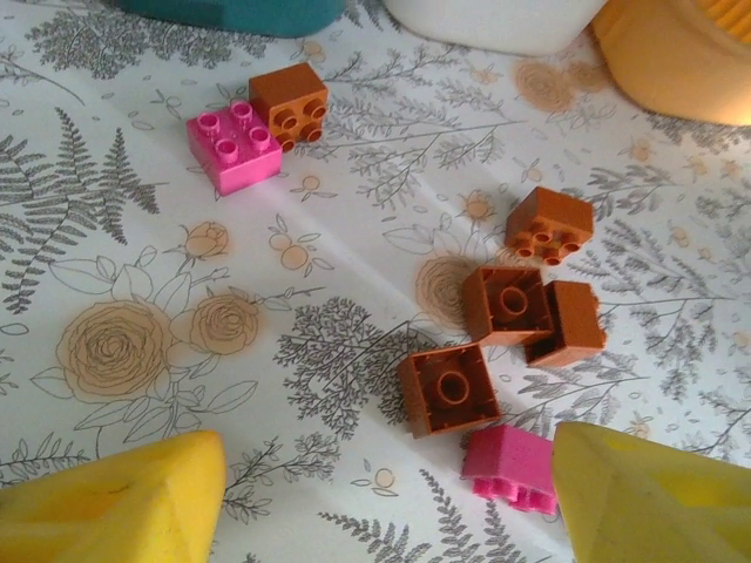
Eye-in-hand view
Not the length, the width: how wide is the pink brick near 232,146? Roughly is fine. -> about 3 centimetres
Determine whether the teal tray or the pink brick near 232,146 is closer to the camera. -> the pink brick
